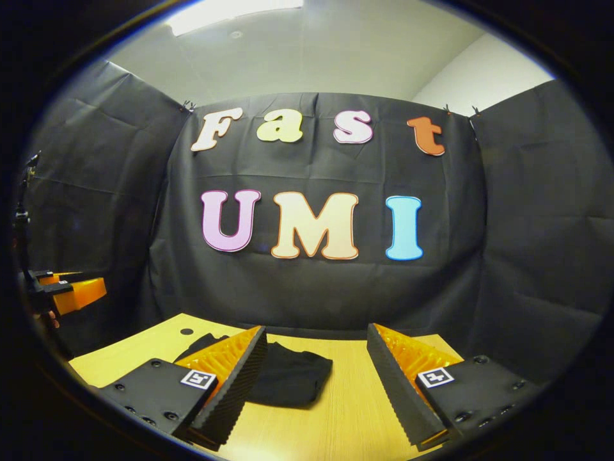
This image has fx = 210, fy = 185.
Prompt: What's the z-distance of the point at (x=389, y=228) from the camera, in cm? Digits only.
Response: 83.3

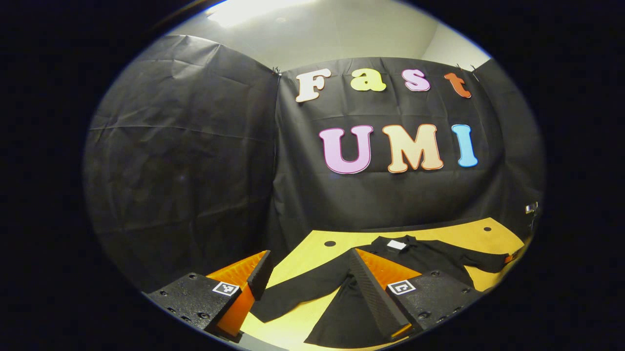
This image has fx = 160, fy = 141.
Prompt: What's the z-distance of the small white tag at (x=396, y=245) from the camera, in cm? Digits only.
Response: 49.5

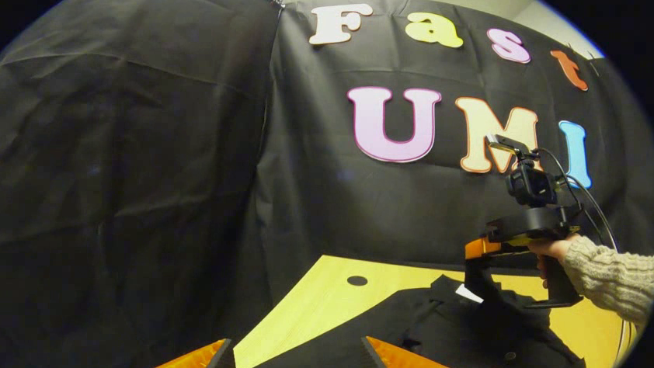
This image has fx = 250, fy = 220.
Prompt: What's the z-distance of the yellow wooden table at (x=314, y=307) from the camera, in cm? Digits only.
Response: 40.3

